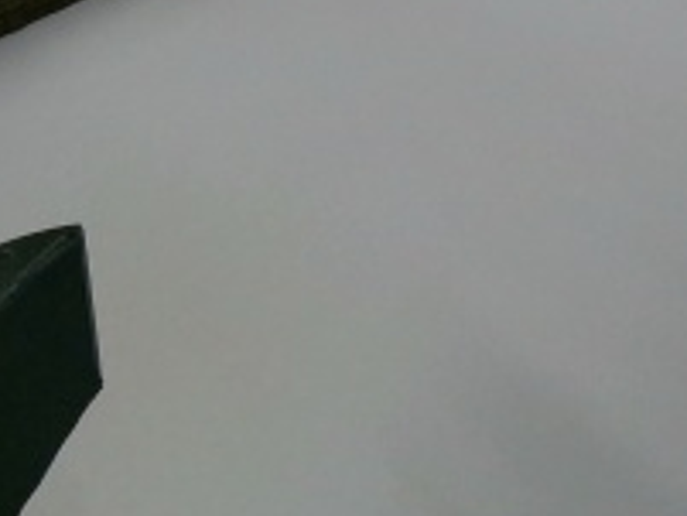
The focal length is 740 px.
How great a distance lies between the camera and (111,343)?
25.2cm

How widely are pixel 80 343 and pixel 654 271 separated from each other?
0.20 meters

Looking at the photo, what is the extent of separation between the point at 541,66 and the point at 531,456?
0.18 m

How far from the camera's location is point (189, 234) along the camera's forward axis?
28.1 cm

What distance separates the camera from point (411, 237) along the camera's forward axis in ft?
0.86

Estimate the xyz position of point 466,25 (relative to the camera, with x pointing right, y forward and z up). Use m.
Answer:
(0.059, 0.348, 0.112)

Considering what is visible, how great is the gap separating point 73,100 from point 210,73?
0.221 feet

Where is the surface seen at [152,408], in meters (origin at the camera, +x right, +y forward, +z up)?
(-0.058, 0.232, -0.045)

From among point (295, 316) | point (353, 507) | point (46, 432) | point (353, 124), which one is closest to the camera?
point (46, 432)

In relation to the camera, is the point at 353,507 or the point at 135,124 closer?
the point at 353,507

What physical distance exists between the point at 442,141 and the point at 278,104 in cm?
8.1

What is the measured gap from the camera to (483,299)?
0.24 metres

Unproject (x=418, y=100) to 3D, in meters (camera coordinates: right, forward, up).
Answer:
(0.032, 0.314, 0.068)

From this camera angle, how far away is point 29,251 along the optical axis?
0.08 metres

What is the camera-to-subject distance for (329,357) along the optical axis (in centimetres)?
23.4

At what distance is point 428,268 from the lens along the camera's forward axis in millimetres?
251

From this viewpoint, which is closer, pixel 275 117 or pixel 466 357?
pixel 466 357

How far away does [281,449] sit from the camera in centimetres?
21.5

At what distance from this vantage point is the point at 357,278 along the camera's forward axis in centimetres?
25.3

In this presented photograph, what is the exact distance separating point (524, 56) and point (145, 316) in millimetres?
196

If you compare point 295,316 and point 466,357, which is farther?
point 295,316

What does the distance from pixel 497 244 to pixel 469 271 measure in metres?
0.01

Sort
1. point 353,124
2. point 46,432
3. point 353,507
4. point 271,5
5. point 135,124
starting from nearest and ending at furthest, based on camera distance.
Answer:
point 46,432
point 353,507
point 353,124
point 135,124
point 271,5
